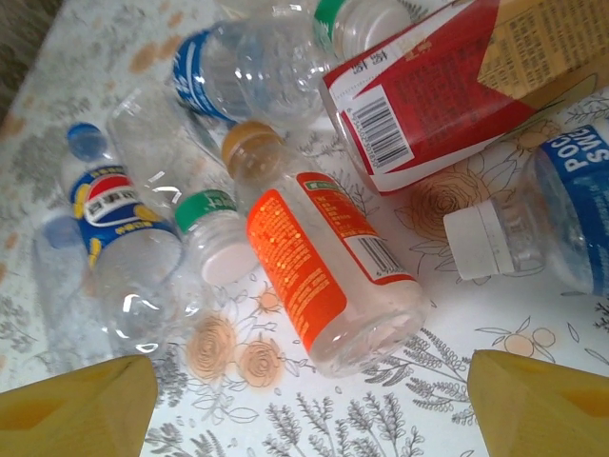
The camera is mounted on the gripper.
The arm must reach the orange-label bottle at (311,295), starting from the blue-capped bottle at (134,248); which direction across the image is that, right or left? Answer in JSON.
=> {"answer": "right"}
If the orange-label bottle at (311,295) and the blue-capped bottle at (134,248) swapped places, would the orange-label bottle at (311,295) end up closer to the camera than it is now? Answer in JSON.
=> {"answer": "no"}
Nudge the orange-label bottle at (311,295) a little rightward in the picture: are the blue-capped bottle at (134,248) and the orange-label bottle at (311,295) then further apart or closer together? Answer in JSON.
=> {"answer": "further apart"}
